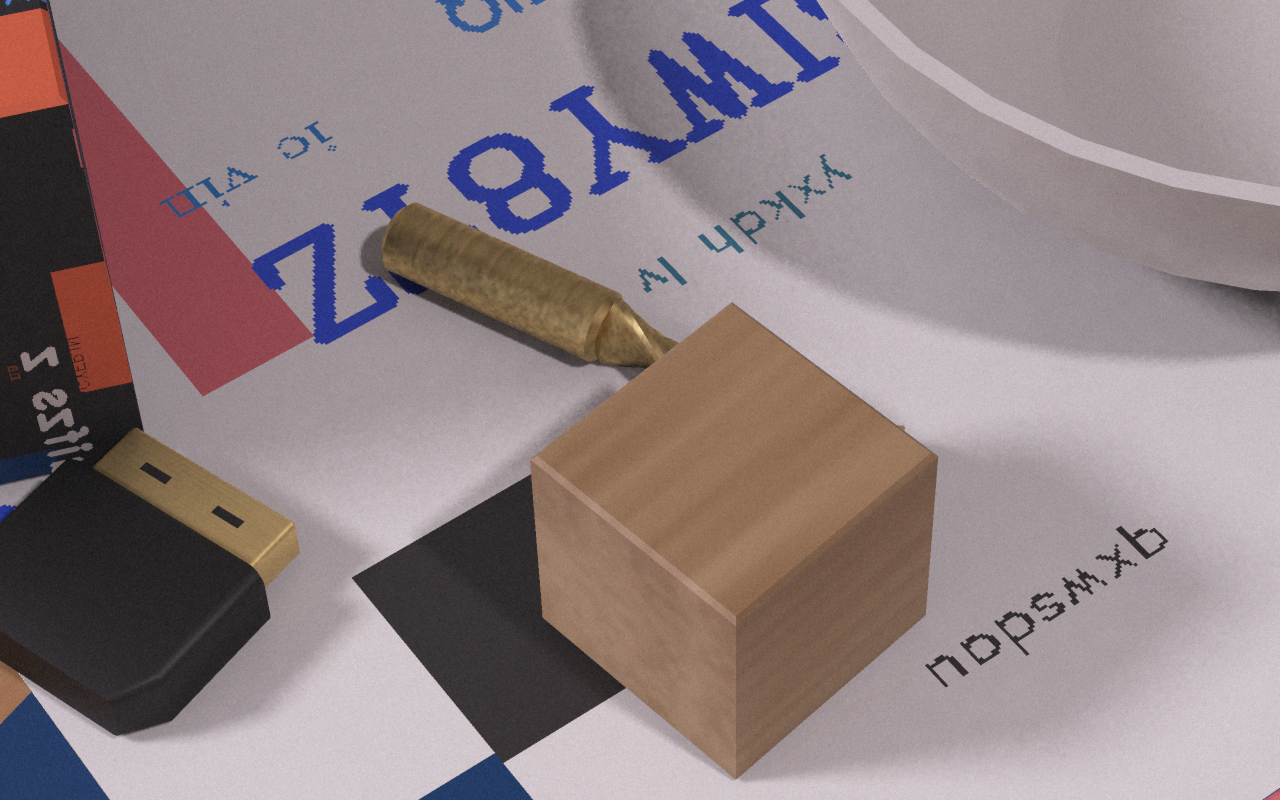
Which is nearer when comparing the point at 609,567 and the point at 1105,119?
the point at 609,567

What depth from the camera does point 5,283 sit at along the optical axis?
409 mm

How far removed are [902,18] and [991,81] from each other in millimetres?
18

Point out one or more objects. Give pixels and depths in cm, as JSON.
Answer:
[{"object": "plug", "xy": [135, 581], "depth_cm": 41.6}]

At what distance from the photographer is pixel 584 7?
49.4 cm

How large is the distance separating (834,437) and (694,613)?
29 mm

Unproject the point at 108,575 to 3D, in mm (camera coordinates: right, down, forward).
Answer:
(-68, 22, 417)

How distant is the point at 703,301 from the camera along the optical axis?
45.7cm

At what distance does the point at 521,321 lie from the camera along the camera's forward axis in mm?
448

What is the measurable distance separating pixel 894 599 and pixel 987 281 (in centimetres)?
6.5

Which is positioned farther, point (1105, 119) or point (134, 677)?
point (1105, 119)

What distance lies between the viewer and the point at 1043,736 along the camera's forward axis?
0.411m

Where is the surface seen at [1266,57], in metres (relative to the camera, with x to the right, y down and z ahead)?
(0.092, -0.050, 0.478)

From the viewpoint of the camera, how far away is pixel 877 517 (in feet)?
1.289

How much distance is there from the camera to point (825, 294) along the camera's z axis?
1.500 feet

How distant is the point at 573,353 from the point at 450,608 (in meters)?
0.043

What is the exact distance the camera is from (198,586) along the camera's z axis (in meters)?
0.415
